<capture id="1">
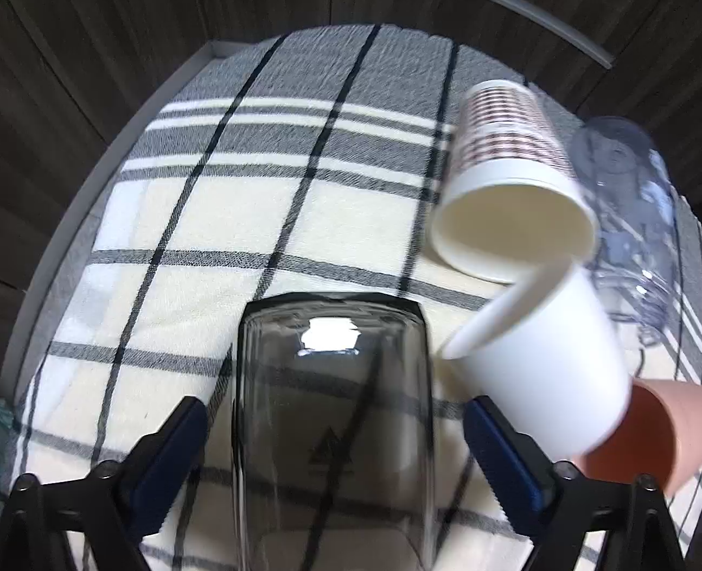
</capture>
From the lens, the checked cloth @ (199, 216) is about 15.8 cm away.
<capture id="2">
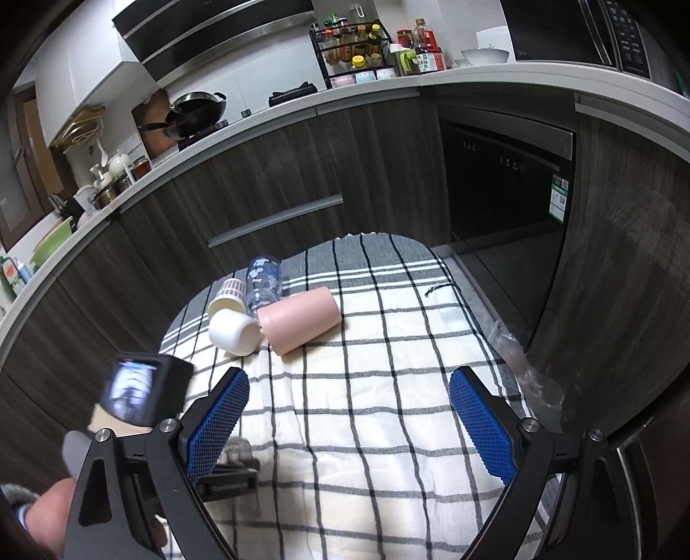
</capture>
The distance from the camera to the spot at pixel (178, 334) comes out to 48.9 cm.
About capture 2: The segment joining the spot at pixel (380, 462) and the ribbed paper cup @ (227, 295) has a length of 34.9 cm.
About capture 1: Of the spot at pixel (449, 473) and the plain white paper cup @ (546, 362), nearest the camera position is the plain white paper cup @ (546, 362).
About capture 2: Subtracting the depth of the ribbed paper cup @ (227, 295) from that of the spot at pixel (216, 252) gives 61.0 cm.
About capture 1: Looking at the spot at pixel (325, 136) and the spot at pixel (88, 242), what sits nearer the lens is the spot at pixel (325, 136).
